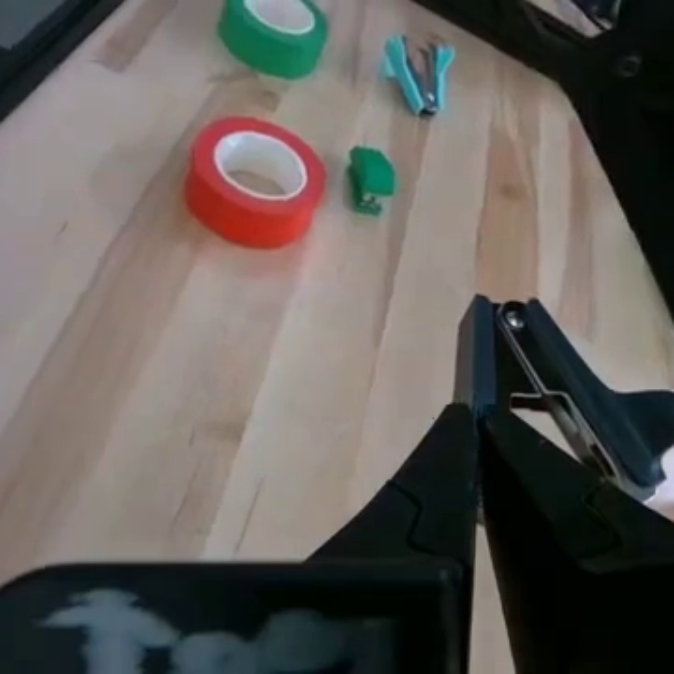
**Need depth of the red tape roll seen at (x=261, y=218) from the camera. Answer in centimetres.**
Approximately 27.2 centimetres.

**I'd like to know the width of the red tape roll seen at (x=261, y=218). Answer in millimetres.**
About 57 millimetres, judging by the image.

